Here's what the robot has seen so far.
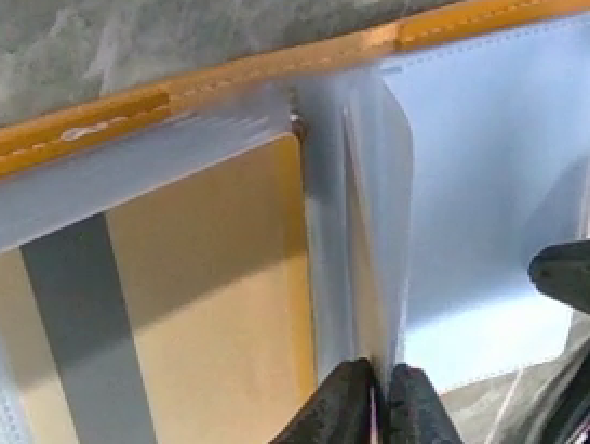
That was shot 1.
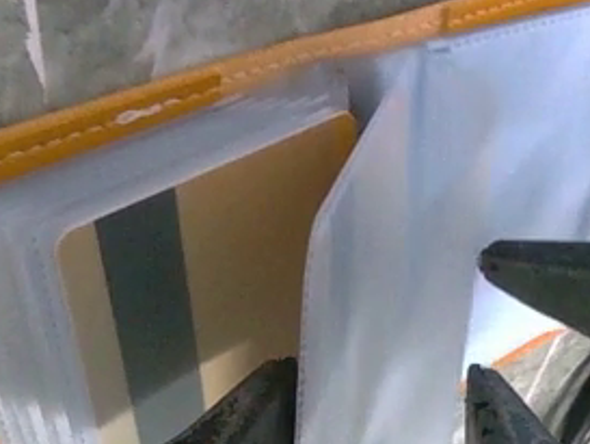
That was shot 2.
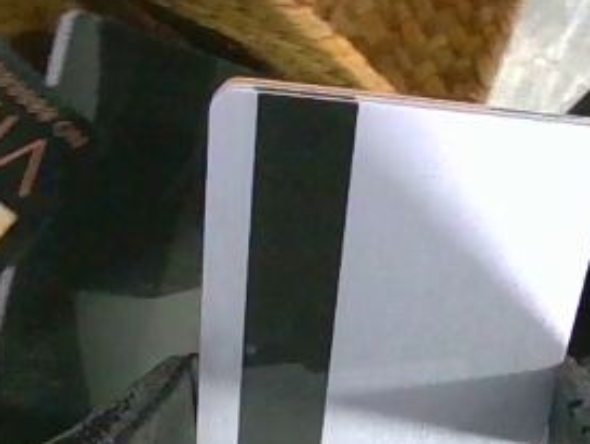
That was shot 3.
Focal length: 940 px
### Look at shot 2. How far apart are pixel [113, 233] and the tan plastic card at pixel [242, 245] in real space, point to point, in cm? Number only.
2.4

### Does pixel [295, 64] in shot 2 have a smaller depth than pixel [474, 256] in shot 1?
Yes.

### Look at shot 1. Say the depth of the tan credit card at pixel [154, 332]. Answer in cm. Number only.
15.6

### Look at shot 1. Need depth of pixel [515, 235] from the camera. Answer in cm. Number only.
20.3

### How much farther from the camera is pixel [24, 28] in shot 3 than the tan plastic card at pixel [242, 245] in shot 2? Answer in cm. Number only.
5.7

